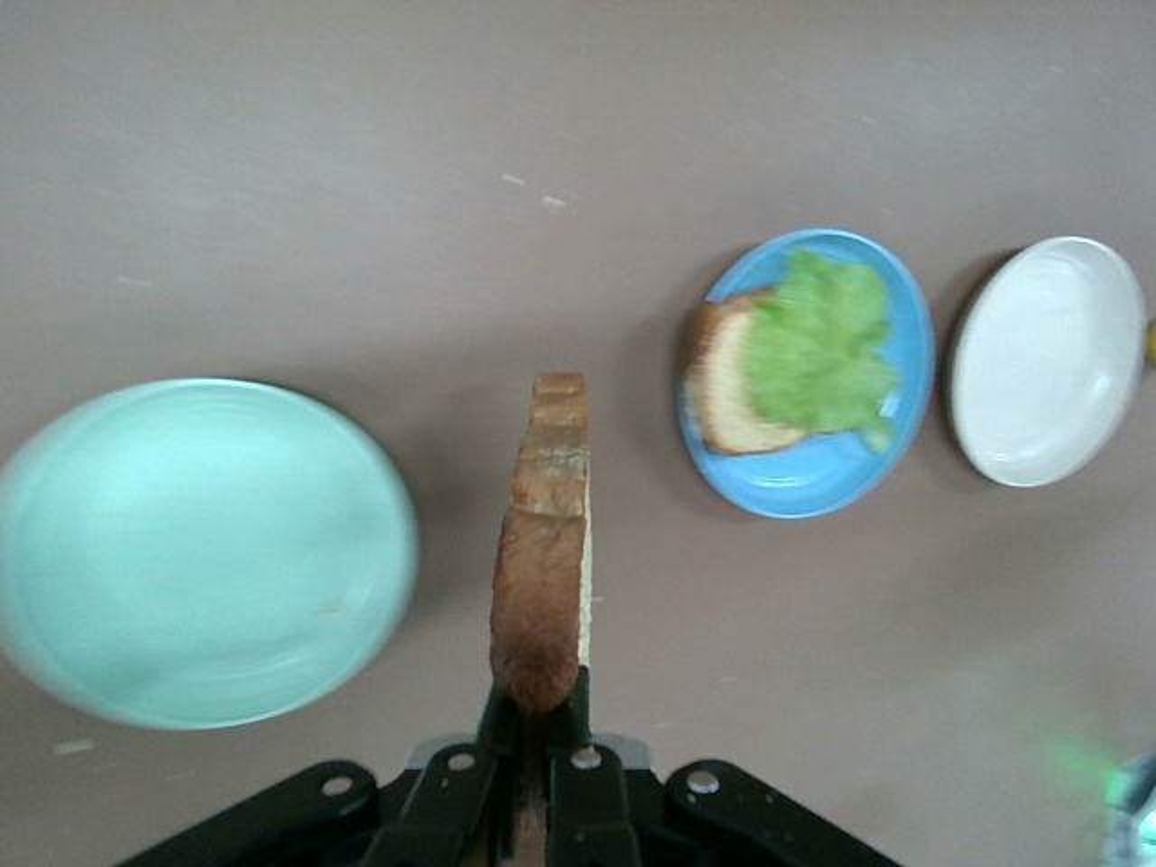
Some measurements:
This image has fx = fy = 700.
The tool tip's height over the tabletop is 28.0 cm.
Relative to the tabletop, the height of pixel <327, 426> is 1.6 cm.
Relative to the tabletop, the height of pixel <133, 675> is 1.6 cm.
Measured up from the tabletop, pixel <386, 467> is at 1.7 cm.
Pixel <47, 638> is 2.0 cm above the tabletop.
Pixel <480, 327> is 0.0 cm above the tabletop.
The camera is 41.9 cm above the tabletop.
